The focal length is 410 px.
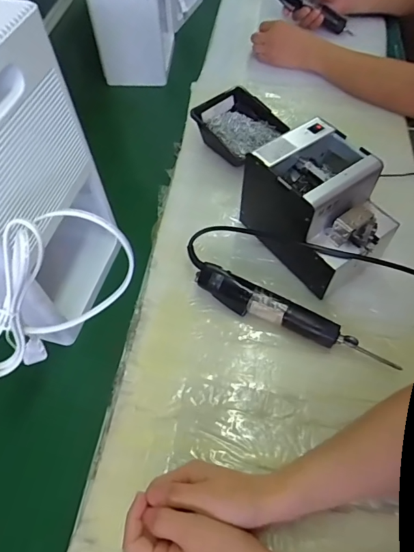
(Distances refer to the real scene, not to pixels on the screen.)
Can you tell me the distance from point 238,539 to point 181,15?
1.023 meters

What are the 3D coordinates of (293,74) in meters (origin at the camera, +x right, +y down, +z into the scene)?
(0.179, -0.419, 0.849)

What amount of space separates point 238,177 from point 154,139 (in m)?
0.365

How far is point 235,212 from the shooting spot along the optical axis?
65.7 cm

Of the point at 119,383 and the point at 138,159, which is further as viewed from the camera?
the point at 138,159

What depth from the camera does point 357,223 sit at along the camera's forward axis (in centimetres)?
51.7

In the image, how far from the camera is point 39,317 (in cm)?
48.7

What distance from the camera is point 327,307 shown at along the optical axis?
564mm

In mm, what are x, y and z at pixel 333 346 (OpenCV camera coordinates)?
(162, 91, 524)

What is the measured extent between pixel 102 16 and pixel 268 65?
0.347m

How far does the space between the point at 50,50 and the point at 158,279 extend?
12.26 inches

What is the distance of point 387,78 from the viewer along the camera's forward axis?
2.477 ft

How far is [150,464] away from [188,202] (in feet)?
1.322

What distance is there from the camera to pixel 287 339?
1.766 ft

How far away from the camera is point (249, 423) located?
1.590 feet

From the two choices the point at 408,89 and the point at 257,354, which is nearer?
the point at 257,354

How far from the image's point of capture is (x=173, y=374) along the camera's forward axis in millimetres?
516

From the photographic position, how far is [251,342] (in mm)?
538

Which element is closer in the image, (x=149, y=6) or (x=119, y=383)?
(x=119, y=383)

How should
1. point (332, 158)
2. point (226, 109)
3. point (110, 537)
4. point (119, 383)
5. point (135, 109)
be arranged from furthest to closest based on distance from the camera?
1. point (135, 109)
2. point (226, 109)
3. point (332, 158)
4. point (119, 383)
5. point (110, 537)

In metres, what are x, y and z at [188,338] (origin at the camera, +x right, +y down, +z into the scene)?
(-0.025, 0.083, 0.543)

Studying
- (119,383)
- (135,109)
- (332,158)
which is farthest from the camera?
(135,109)

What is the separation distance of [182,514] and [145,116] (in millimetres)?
827
